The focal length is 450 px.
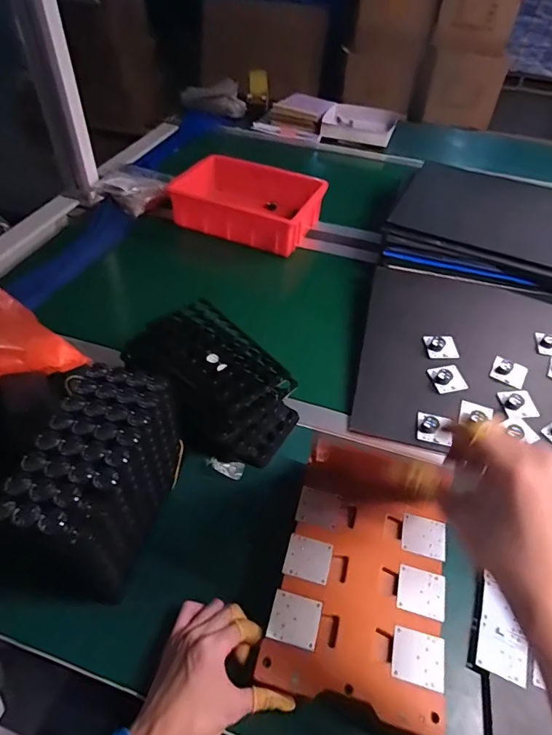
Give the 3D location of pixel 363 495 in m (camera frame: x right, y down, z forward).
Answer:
(0.105, 0.153, 0.540)

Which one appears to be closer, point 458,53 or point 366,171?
point 366,171

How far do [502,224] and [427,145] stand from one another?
2.881ft

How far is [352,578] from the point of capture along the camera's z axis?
47.1 cm

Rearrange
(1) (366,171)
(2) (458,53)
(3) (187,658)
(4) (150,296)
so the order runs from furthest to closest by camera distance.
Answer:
(2) (458,53) > (1) (366,171) > (4) (150,296) > (3) (187,658)

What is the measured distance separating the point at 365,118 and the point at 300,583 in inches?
52.65

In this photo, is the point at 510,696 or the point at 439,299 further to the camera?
the point at 439,299

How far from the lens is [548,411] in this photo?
0.653 m

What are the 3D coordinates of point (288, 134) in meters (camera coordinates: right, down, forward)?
(0.037, -0.675, 1.305)

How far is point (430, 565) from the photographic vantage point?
47.9 cm

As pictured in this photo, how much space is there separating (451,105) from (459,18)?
13.52 inches

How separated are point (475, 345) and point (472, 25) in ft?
6.346

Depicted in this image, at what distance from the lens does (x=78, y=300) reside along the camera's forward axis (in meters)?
0.827

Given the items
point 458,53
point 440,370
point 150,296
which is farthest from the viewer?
point 458,53

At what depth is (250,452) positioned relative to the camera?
593 millimetres

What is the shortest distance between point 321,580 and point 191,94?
1361 mm

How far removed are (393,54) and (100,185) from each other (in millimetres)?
1650

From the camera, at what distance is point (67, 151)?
0.976 meters

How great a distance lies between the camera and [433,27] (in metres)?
2.088

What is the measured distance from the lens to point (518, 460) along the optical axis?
28.4 centimetres

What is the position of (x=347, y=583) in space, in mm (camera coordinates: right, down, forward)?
(74, 224, 467)

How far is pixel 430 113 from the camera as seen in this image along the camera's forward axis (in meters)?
2.304

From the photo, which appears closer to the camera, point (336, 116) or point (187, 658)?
point (187, 658)
